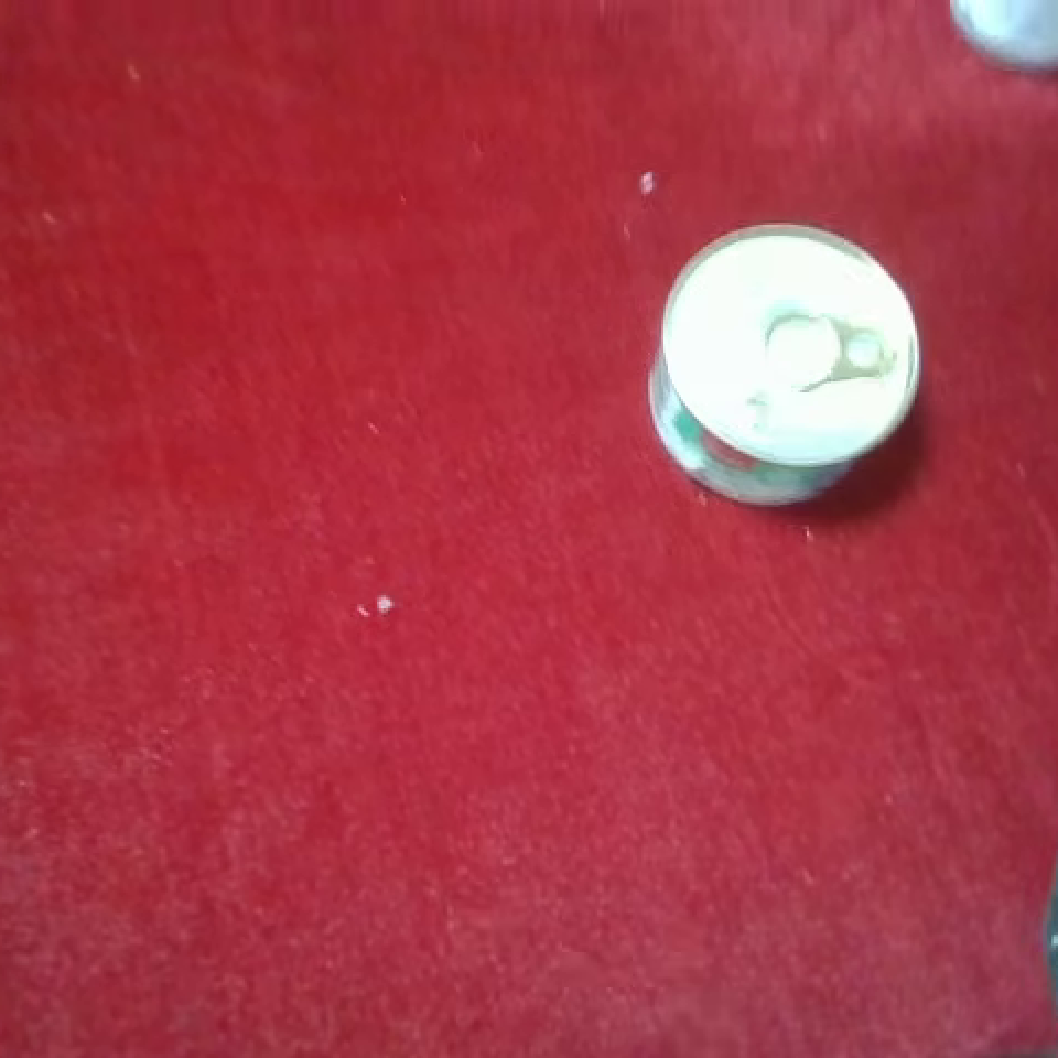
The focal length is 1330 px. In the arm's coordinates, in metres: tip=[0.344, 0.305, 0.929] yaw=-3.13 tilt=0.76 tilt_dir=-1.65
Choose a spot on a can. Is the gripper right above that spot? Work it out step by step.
Can: at (787, 369)
Spot straight below the gripper: (409, 968)
Offset right in the image ≈ 0.094 m
Offset up in the image ≈ 0.143 m
Image right, in the arm's axes = (cos(yaw), sin(yaw)) = (cos(-3.13), sin(-3.13)) = (-1.000, -0.012)
Image up, in the arm's axes = (-sin(yaw), cos(yaw)) = (0.012, -1.000)
Move = offset right × image right + offset up × image up = 0.094 × (-1.000, -0.012) + 0.143 × (0.012, -1.000) = (-0.092, -0.144) m
Target = tip + move = (0.344, 0.305) + (-0.092, -0.144) = (0.252, 0.161) m
Distance to move = √((-0.092)² + (-0.144)²) = 0.171 m
Lined up (within 0.02 m)? 0.171 ≥ 0.02, so no
